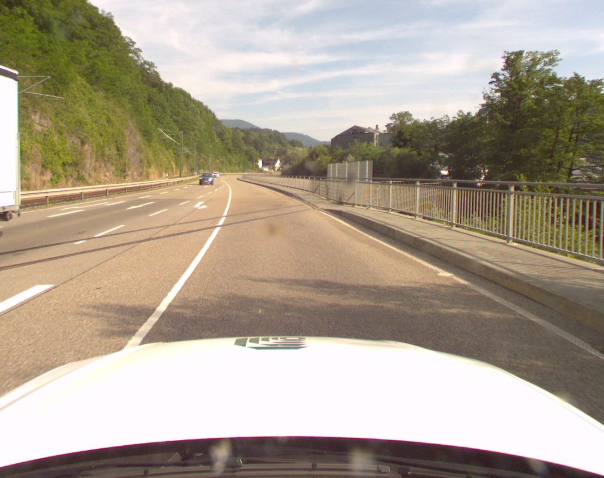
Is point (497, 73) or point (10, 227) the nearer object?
point (10, 227)

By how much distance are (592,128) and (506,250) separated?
46.6m

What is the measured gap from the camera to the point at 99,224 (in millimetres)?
13119

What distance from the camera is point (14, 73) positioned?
8.01 m

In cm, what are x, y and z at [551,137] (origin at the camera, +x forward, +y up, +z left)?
(4995, 1139, -2756)

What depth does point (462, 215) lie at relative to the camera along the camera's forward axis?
1061 cm

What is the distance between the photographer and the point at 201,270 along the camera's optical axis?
715 centimetres

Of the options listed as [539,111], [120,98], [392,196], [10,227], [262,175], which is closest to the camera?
[10,227]

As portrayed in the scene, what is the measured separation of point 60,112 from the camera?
35.2m

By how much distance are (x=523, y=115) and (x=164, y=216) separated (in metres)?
54.5

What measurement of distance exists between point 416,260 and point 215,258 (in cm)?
362

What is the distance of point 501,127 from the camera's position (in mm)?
56426

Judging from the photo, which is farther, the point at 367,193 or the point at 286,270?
the point at 367,193

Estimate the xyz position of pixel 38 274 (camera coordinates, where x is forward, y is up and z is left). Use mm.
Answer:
(6798, -564, 4236)

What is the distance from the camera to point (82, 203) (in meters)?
21.6

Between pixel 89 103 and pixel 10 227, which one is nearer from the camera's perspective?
pixel 10 227

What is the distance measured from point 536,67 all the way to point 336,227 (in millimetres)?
56608

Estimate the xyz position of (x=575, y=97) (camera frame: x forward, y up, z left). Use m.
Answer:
(46.37, 14.74, -28.32)

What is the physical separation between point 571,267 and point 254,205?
15.5 metres

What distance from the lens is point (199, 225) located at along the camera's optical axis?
1304 centimetres

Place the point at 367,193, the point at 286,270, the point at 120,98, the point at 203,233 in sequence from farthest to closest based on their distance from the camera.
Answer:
the point at 120,98 > the point at 367,193 > the point at 203,233 > the point at 286,270

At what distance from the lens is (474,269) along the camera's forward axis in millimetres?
6977

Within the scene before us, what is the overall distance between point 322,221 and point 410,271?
723 cm
